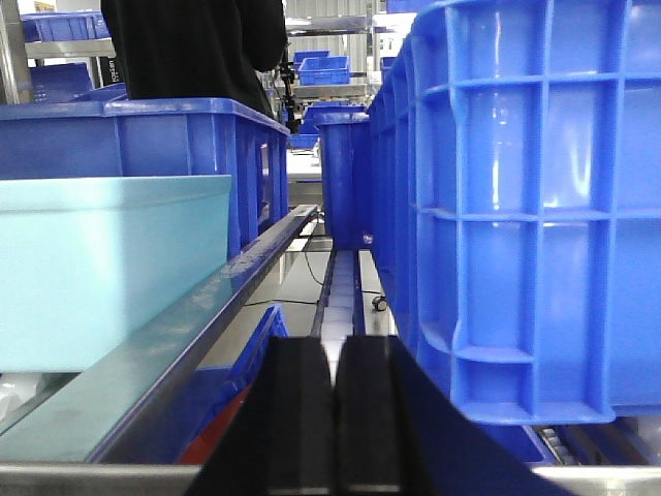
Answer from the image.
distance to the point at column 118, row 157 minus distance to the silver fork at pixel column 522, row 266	not in this picture
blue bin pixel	column 104, row 265
